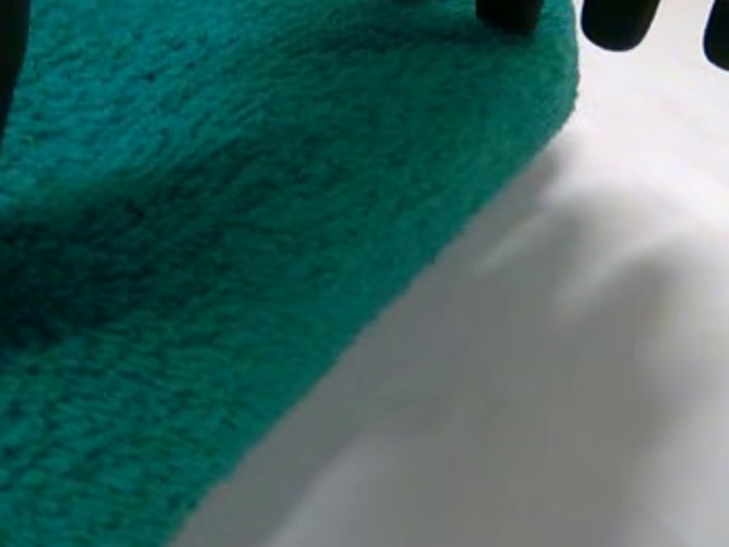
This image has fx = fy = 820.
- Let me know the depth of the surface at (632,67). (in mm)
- Depth: 317 mm.
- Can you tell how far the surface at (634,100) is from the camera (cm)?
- Roughly 28.8 cm.
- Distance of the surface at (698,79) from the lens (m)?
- The camera is 0.321 m from the surface at (698,79).
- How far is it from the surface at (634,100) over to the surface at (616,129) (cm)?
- Straight line: 3.1 cm.
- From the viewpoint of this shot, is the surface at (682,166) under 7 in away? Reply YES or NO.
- NO
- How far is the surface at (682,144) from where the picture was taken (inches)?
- The surface at (682,144) sits about 10.4 in away.
